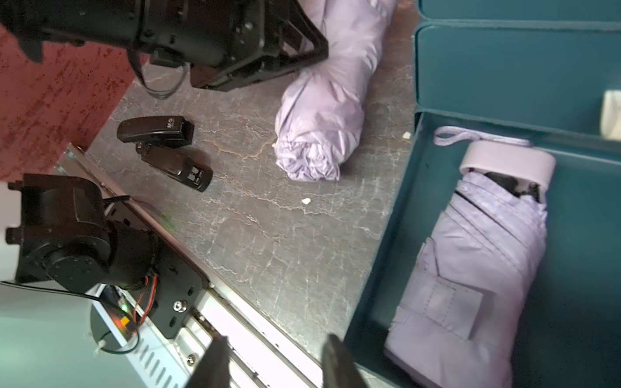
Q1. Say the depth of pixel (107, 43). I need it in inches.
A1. About 5.6 in from the camera.

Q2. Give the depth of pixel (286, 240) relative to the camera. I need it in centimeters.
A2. The depth is 30.4 cm.

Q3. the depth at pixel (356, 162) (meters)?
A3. Close to 0.309 m.

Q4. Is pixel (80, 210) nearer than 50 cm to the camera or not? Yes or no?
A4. yes

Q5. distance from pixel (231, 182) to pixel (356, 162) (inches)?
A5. Somewhere around 5.9 in.

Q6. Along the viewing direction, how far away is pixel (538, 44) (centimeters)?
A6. 14.9 cm from the camera.

